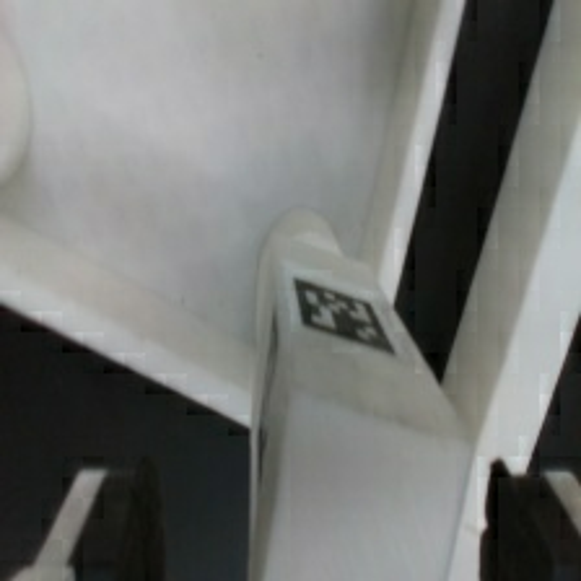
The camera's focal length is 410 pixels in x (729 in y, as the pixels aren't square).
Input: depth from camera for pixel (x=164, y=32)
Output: The camera is 14.0 centimeters from pixel (x=164, y=32).
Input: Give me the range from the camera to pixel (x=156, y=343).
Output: Roughly 13.1 centimeters from the viewpoint.
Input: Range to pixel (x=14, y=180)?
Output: Close to 14.2 centimeters.
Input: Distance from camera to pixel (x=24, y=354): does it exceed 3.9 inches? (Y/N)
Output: Y
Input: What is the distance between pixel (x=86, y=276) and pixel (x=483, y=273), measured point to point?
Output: About 14.3 centimeters, straight-line.
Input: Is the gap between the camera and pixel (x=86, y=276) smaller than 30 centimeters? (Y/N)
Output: Y
